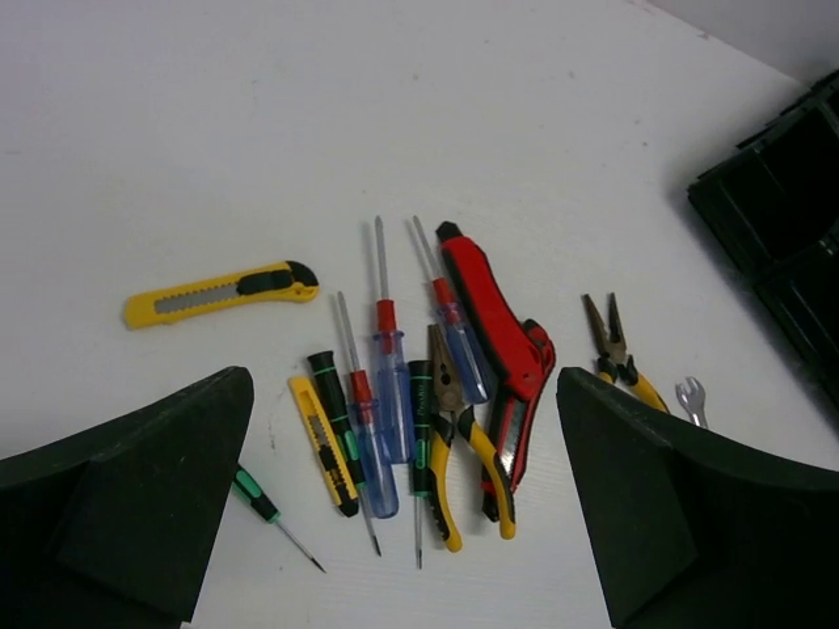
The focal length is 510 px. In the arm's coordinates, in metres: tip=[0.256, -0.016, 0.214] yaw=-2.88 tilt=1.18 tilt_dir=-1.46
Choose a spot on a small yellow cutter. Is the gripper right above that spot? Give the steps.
Small yellow cutter: at (333, 465)
Going straight down, the gripper lands at: (307, 428)
Error right in the image ≈ 0.018 m
Error up in the image ≈ -0.025 m
Image right, in the arm's axes = (cos(yaw), sin(yaw)) = (cos(-2.88), sin(-2.88)) = (-0.966, -0.259)
Image up, in the arm's axes = (-sin(yaw), cos(yaw)) = (0.259, -0.966)
Move = error right × image right + error up × image up = 0.018 × (-0.966, -0.259) + (-0.025) × (0.259, -0.966) = (-0.024, 0.019) m
Target = tip + move = (0.256, -0.016) + (-0.024, 0.019) = (0.232, 0.003) m
Distance to move = √((-0.024)² + 0.019²) = 0.031 m
Lined up (within 0.02 m)? 0.031 ≥ 0.02, so no
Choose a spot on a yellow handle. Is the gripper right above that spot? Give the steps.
Yellow handle: at (140, 313)
Going straight down, the gripper lands at: (307, 428)
Error right in the image ≈ -0.110 m
Error up in the image ≈ 0.069 m
Image right, in the arm's axes = (cos(yaw), sin(yaw)) = (cos(-2.88), sin(-2.88)) = (-0.966, -0.259)
Image up, in the arm's axes = (-sin(yaw), cos(yaw)) = (0.259, -0.966)
Move = error right × image right + error up × image up = -0.110 × (-0.966, -0.259) + 0.069 × (0.259, -0.966) = (0.124, -0.038) m
Target = tip + move = (0.256, -0.016) + (0.124, -0.038) = (0.380, -0.054) m
Distance to move = √(0.124² + (-0.038)²) = 0.130 m
Lined up (within 0.02 m)? 0.130 ≥ 0.02, so no
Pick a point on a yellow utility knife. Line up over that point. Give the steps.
Yellow utility knife: at (290, 281)
Going straight down, the gripper lands at: (307, 428)
Error right in the image ≈ -0.019 m
Error up in the image ≈ 0.100 m
Image right, in the arm's axes = (cos(yaw), sin(yaw)) = (cos(-2.88), sin(-2.88)) = (-0.966, -0.259)
Image up, in the arm's axes = (-sin(yaw), cos(yaw)) = (0.259, -0.966)
Move = error right × image right + error up × image up = -0.019 × (-0.966, -0.259) + 0.100 × (0.259, -0.966) = (0.044, -0.092) m
Target = tip + move = (0.256, -0.016) + (0.044, -0.092) = (0.300, -0.108) m
Distance to move = √(0.044² + (-0.092)²) = 0.102 m
Already lined up (within 0.02 m)? 0.102 ≥ 0.02, so no
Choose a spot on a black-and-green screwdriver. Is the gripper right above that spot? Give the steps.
Black-and-green screwdriver: at (245, 485)
Going straight down, the gripper lands at: (307, 428)
Error right in the image ≈ -0.037 m
Error up in the image ≈ -0.037 m
Image right, in the arm's axes = (cos(yaw), sin(yaw)) = (cos(-2.88), sin(-2.88)) = (-0.966, -0.259)
Image up, in the arm's axes = (-sin(yaw), cos(yaw)) = (0.259, -0.966)
Move = error right × image right + error up × image up = -0.037 × (-0.966, -0.259) + (-0.037) × (0.259, -0.966) = (0.026, 0.045) m
Target = tip + move = (0.256, -0.016) + (0.026, 0.045) = (0.282, 0.029) m
Distance to move = √(0.026² + 0.045²) = 0.052 m
Lined up (within 0.02 m)? 0.052 ≥ 0.02, so no
